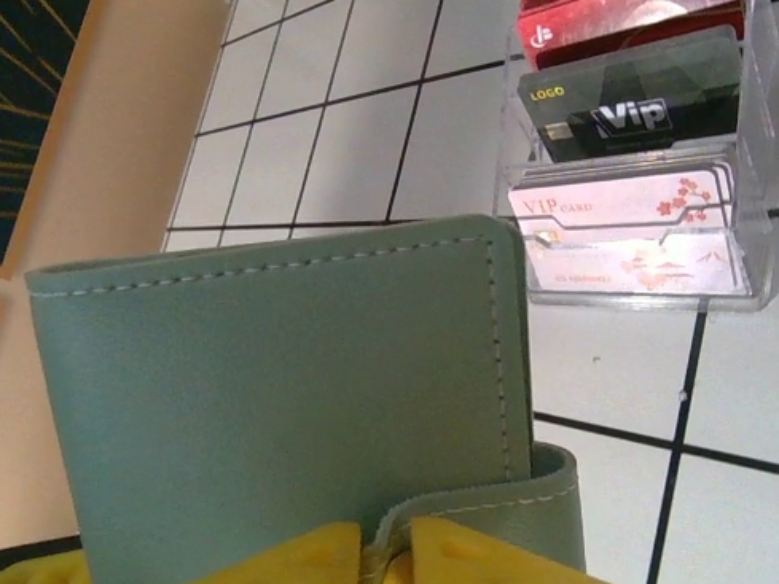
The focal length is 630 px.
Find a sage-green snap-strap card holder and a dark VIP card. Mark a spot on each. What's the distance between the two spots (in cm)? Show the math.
Sage-green snap-strap card holder: at (254, 395), depth ~ 8.9 cm
Dark VIP card: at (650, 96), depth ~ 24.5 cm
Difference across the image ~ 16.0 cm
Depth difference = 24.5 - 8.9 = 15.6 cm
Total distance = sqrt(difference across the image**2 + depth difference**2) = sqrt(16.0**2 + 15.6**2) = 22.3 cm
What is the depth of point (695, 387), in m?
0.256
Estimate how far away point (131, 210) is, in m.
0.679
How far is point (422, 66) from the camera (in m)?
0.422
